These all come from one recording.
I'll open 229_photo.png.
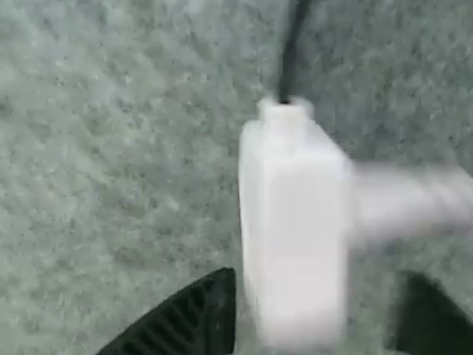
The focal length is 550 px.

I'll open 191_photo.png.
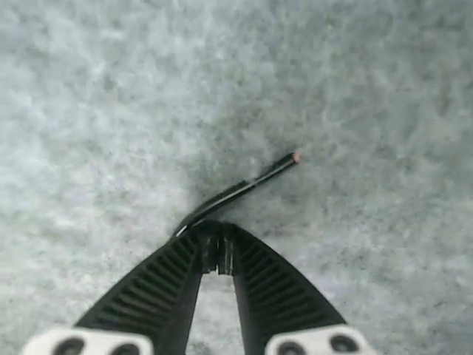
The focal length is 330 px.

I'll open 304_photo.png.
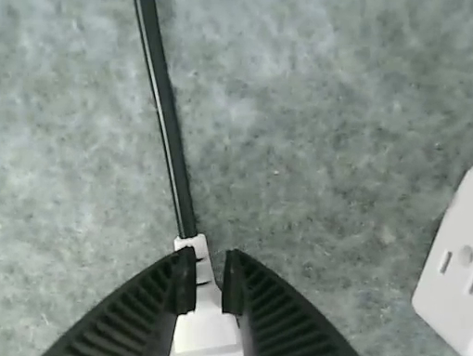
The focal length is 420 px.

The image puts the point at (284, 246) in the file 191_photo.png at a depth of 0.119 meters.
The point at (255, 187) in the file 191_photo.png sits 0.106 meters from the camera.
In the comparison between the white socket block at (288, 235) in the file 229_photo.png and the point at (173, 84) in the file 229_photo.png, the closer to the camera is the white socket block at (288, 235) in the file 229_photo.png.
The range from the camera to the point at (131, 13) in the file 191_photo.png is 0.081 meters.
